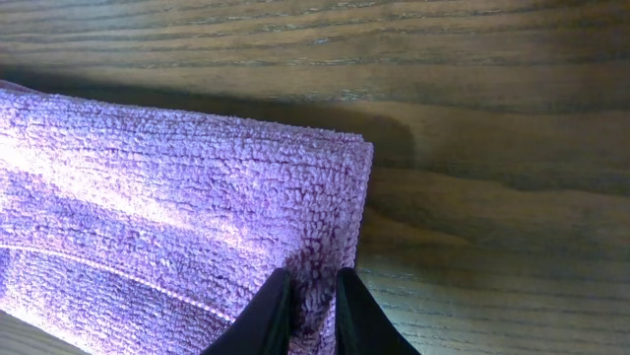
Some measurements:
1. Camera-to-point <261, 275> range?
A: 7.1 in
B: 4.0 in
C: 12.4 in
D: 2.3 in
B
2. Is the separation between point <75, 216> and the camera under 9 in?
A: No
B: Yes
B
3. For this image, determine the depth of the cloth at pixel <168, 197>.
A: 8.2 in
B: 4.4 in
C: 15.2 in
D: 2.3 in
B
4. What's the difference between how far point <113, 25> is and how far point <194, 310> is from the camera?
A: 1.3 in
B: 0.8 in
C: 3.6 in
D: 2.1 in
D
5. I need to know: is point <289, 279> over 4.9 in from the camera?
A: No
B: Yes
A
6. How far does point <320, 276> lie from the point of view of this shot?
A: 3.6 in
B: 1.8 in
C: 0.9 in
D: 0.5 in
A
